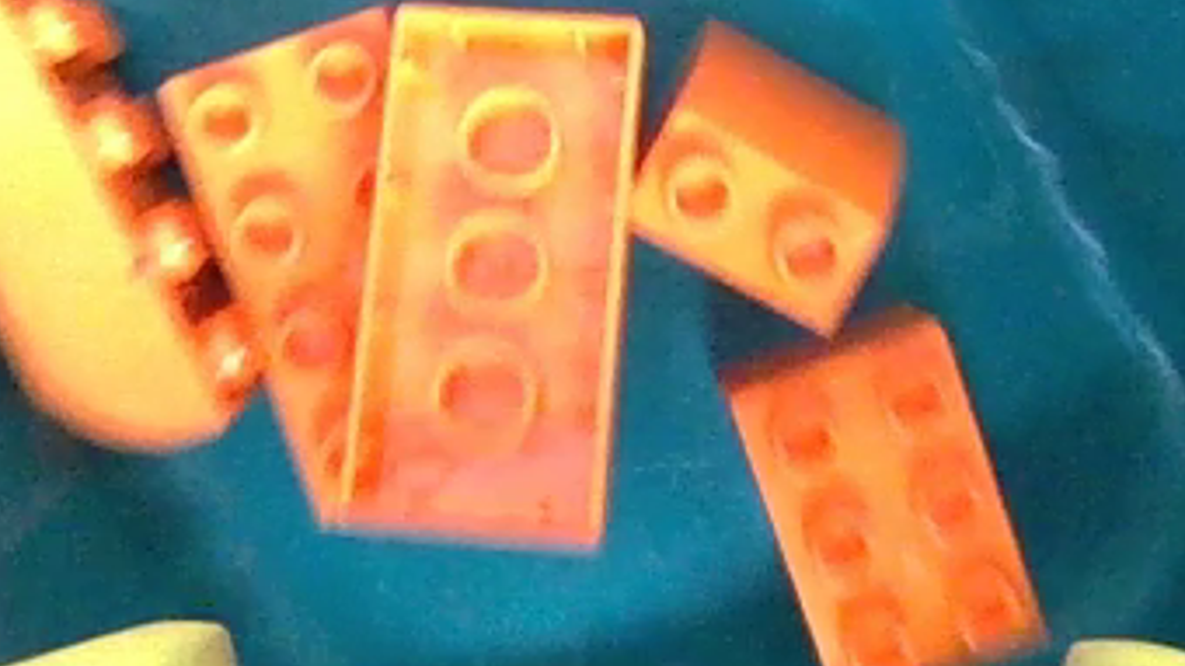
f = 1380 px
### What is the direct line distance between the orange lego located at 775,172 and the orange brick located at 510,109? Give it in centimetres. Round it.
3

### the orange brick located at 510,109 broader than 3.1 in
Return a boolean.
false

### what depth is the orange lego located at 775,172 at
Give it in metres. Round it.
0.18

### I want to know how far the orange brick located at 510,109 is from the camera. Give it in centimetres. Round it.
17

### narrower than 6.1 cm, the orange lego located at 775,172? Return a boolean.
true

